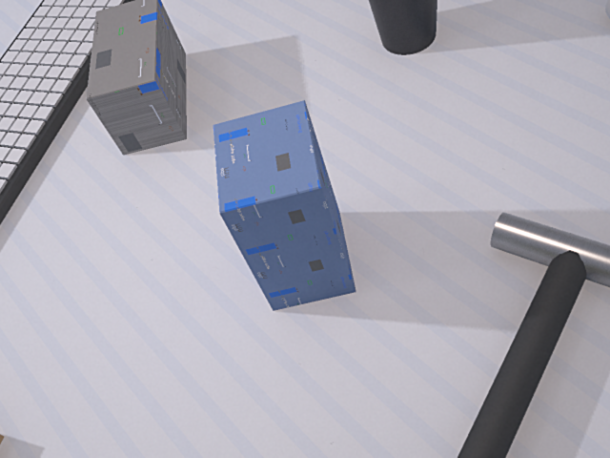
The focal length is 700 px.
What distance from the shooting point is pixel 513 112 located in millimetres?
591

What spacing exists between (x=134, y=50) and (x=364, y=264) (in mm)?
290

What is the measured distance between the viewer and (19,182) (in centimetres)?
66.6

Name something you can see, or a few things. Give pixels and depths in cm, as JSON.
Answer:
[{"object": "box", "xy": [138, 76], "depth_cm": 60.7}, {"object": "hammer", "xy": [548, 317], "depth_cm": 45.7}]

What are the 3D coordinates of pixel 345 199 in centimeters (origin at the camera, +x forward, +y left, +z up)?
(57.9, -3.3, 2.4)

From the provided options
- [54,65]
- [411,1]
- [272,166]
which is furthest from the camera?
[54,65]

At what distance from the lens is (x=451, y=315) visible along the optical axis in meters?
0.500

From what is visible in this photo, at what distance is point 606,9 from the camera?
612 millimetres

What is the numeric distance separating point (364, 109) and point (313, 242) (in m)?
0.206

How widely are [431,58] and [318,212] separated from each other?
27.4 cm

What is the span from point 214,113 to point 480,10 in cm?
27.0

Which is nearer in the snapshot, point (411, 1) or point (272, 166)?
point (272, 166)

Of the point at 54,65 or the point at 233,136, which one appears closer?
the point at 233,136

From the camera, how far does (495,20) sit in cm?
65.8

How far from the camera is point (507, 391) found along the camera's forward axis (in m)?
0.435

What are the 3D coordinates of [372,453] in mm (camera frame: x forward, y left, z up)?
(457, -44, -146)

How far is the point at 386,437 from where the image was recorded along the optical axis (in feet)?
1.513

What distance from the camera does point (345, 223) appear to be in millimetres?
565
